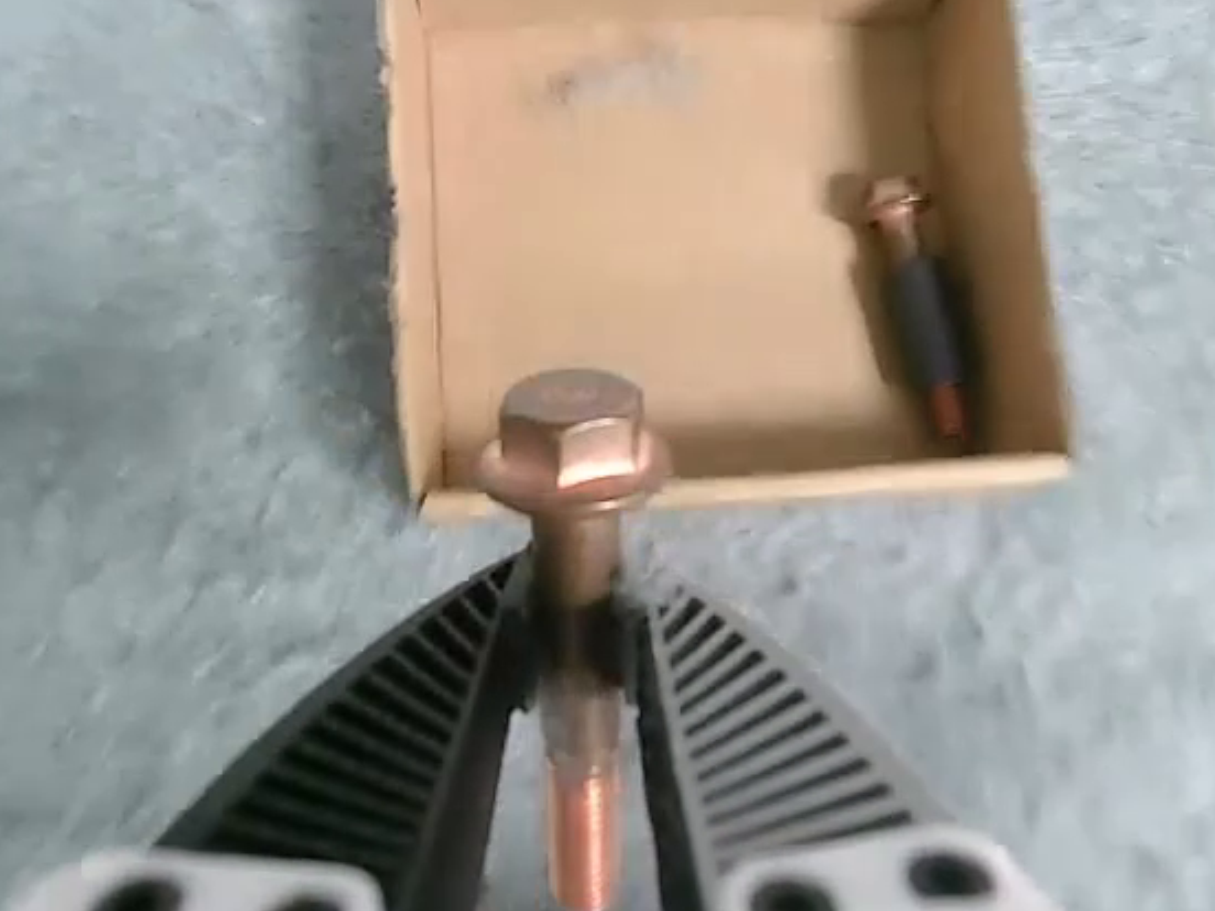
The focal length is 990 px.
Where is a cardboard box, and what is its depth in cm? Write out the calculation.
Location: (417, 223)
Opposite edges: (394, 208), (1034, 182)
Span in pixels = sqrt((1034 - 394)^2 + (208 - 182)^2) = 641 px
Real span: about 16.0 cm
Depth = focal length * real span / span in pixels = 990 * 16.0 / 641 = 24.7 cm
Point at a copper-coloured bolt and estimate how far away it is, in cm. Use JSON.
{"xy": [573, 447], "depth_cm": 10.9}
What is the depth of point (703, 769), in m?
0.09
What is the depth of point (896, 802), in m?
0.08
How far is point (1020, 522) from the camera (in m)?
0.27
